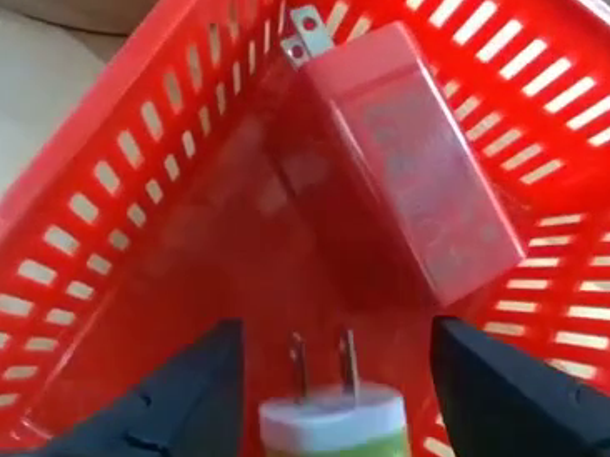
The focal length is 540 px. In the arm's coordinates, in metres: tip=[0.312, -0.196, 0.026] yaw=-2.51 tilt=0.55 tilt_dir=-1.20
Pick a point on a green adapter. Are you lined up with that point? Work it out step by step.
Green adapter: at (330, 454)
Spot straight below the gripper: (316, 336)
Offset right in the picture ≈ -0.002 m
Offset up in the picture ≈ -0.023 m
Picture right, in the arm's axes = (cos(yaw), sin(yaw)) = (cos(-2.51), sin(-2.51)) = (-0.807, -0.590)
Picture up, in the arm's axes = (-sin(yaw), cos(yaw)) = (0.590, -0.807)
Move = offset right × picture right + offset up × picture up = -0.002 × (-0.807, -0.590) + (-0.023) × (0.590, -0.807) = (-0.012, 0.020) m
Goal = tip + move = (0.312, -0.196) + (-0.012, 0.020) = (0.300, -0.176) m
Distance to move = √((-0.012)² + 0.020²) = 0.023 m
Lined up (within 0.02 m)? 0.023 ≥ 0.02, so no
